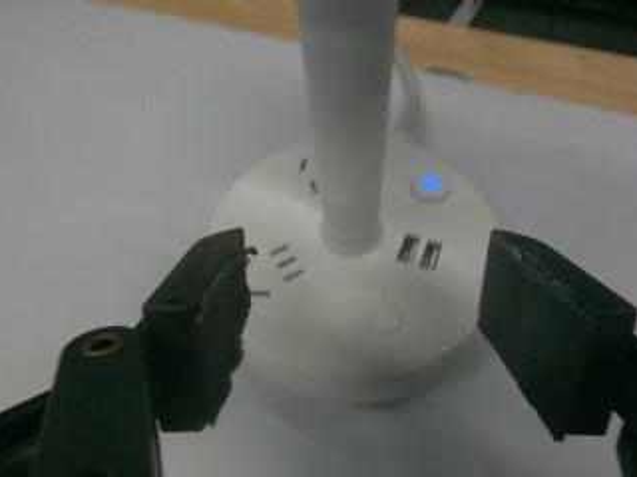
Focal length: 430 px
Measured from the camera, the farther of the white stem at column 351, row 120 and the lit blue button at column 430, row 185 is the lit blue button.
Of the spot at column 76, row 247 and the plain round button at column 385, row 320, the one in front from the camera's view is the plain round button at column 385, row 320.
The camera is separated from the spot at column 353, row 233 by 6 inches.
